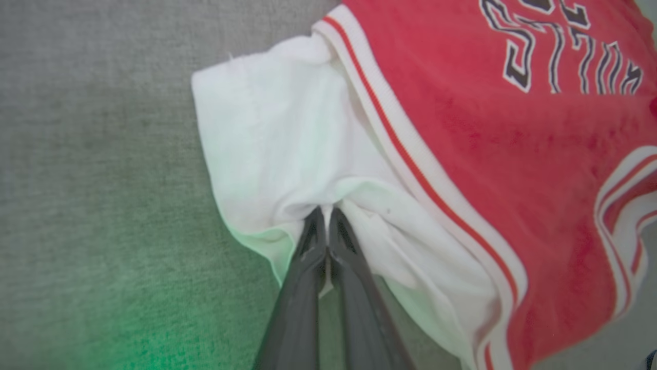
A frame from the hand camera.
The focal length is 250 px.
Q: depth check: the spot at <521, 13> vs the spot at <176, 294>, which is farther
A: The spot at <521, 13>
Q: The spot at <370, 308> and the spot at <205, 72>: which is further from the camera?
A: The spot at <205, 72>
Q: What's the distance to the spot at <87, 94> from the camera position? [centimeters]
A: Approximately 7.7 cm
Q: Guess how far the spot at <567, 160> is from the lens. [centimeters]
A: Approximately 13.8 cm
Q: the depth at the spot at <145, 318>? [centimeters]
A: Approximately 7.3 cm
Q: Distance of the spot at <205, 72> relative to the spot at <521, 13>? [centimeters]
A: Approximately 18.3 cm
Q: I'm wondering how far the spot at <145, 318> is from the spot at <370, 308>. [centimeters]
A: Approximately 6.7 cm
